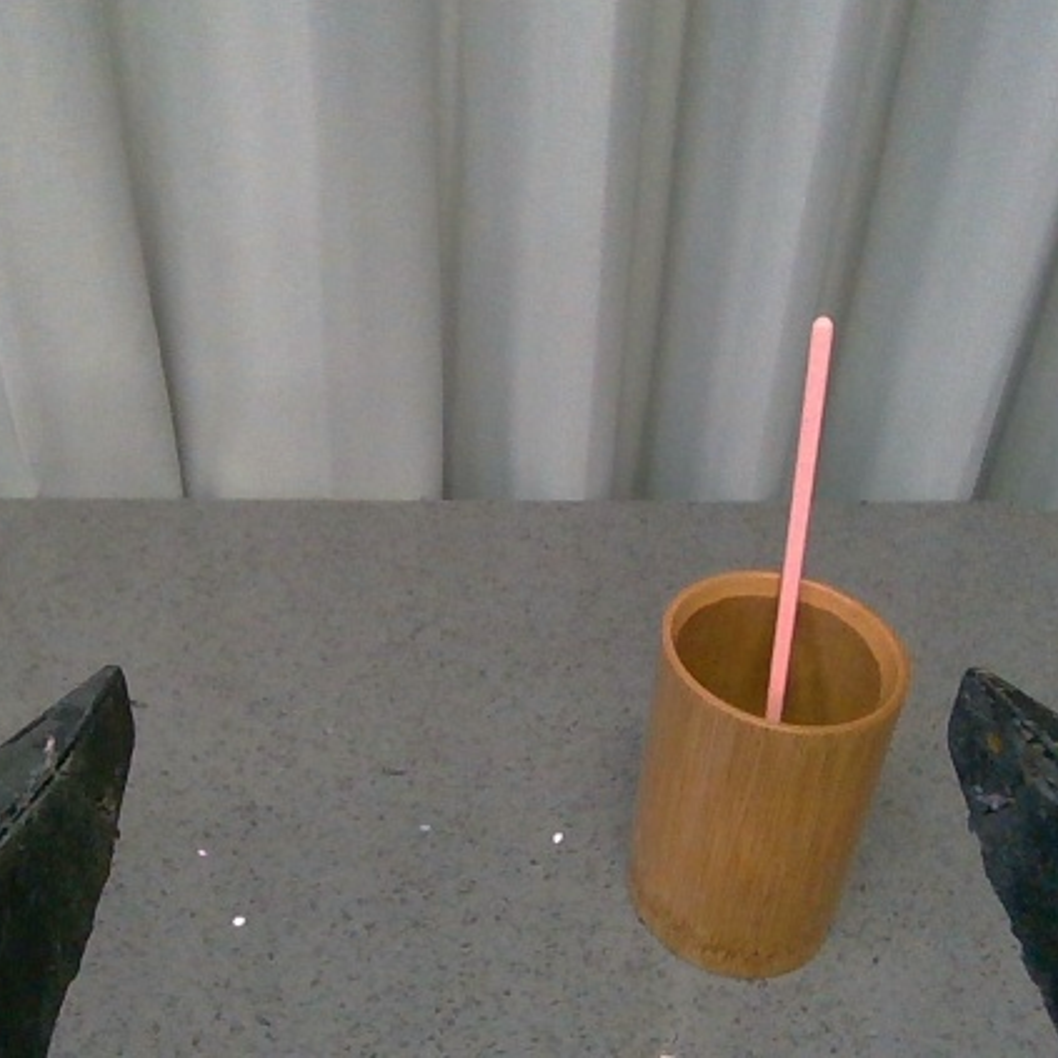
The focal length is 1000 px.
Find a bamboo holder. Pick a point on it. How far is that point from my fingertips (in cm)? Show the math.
Where the fingertips would meet: at (518, 692), depth ~ 10.0 cm
Bamboo holder: at (754, 806), depth ~ 32.4 cm
Ahead = object depth - fingertip depth = 32.4 - 10.0 = 22.4 cm
Right of the fingertips ~ 9.4 cm
Down from the fingertips ~ 8.8 cm
Distance = sqrt(ahead**2 + right**2 + down**2) = sqrt(22.4**2 + 9.4**2 + 8.8**2) = 25.8 cm
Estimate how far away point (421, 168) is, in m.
0.558
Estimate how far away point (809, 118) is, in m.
0.533
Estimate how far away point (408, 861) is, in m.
0.413
